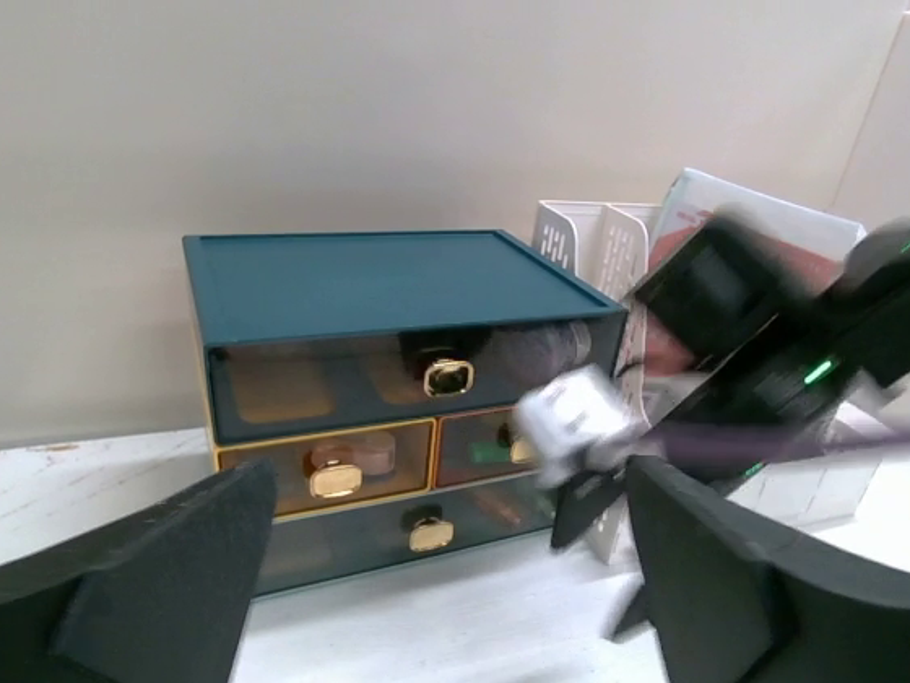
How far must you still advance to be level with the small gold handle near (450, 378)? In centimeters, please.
22.7 cm
